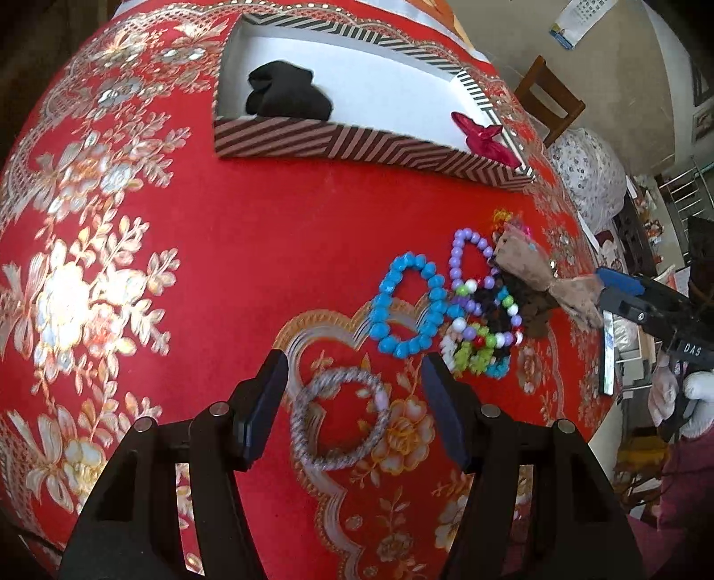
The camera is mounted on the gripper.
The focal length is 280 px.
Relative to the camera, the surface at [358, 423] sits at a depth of 14.6 cm.
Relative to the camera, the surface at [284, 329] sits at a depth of 14.5 cm.
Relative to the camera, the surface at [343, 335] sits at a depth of 15.7 cm.
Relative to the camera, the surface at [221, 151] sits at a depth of 14.7 cm.
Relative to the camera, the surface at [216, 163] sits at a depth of 15.3 cm.
